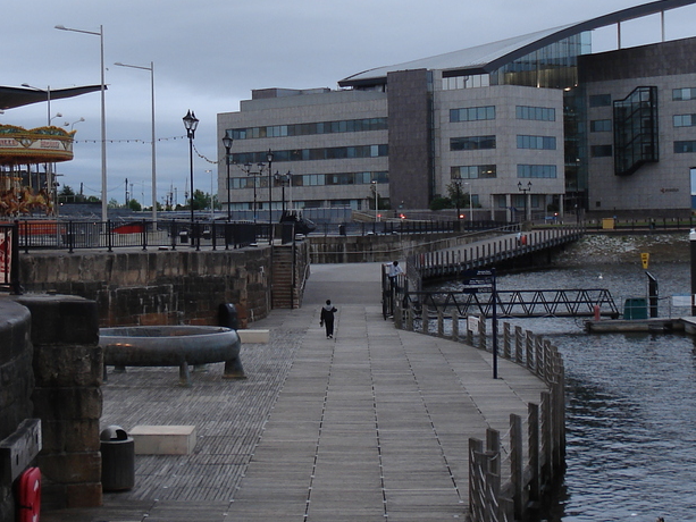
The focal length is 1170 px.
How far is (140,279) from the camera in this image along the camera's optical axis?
3917 centimetres

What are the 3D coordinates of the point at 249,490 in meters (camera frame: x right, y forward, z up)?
(-1.48, 17.75, -3.42)

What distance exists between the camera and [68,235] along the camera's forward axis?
1545 inches

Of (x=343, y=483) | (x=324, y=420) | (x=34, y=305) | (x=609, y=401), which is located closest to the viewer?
(x=34, y=305)

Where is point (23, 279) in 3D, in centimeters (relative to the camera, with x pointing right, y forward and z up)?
(-977, 3491, -57)

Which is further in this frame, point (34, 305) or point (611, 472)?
point (611, 472)

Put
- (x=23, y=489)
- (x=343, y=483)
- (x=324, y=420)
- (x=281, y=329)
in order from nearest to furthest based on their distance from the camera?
(x=23, y=489)
(x=343, y=483)
(x=324, y=420)
(x=281, y=329)

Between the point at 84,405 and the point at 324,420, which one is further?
the point at 324,420

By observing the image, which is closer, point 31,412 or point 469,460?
point 31,412

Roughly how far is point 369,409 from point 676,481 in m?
6.52

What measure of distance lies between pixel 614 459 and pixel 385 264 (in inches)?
1388

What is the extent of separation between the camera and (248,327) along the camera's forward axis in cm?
4381

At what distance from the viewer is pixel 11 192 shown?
46.3m

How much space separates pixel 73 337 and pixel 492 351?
20295 millimetres

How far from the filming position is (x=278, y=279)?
2106 inches

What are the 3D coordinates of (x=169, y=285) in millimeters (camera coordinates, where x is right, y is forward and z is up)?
(-6143, 40234, -840)

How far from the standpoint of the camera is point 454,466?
19217mm

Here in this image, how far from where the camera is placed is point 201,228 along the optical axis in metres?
52.9

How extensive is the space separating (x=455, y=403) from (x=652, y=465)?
4.71 metres

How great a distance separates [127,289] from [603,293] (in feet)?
93.3

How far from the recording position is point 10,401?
11672 mm

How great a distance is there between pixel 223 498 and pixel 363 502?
2065 mm

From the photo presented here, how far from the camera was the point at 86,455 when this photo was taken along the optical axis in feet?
52.7
